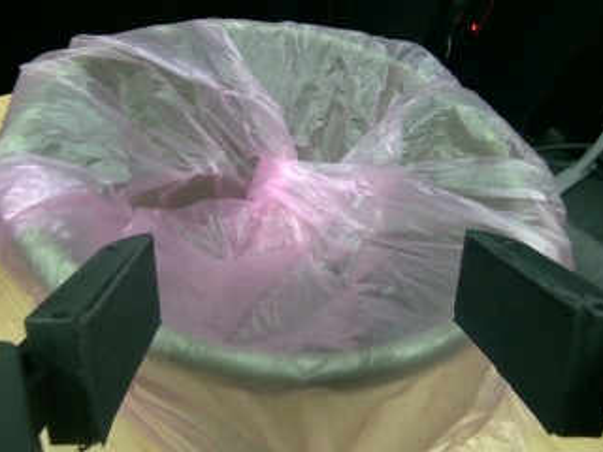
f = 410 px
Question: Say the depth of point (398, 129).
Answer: Around 8.9 inches.

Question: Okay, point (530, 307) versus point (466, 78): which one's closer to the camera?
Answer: Point (530, 307).

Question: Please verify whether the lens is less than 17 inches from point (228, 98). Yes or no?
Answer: Yes.

